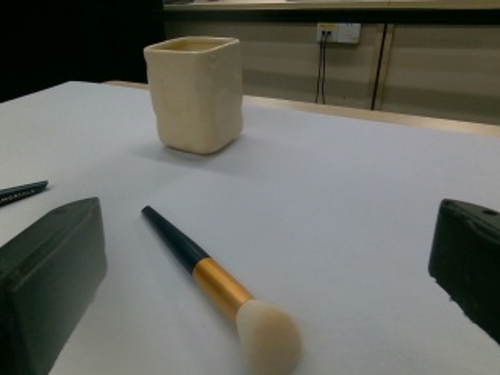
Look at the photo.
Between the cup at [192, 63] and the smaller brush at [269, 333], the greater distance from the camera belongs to the cup.
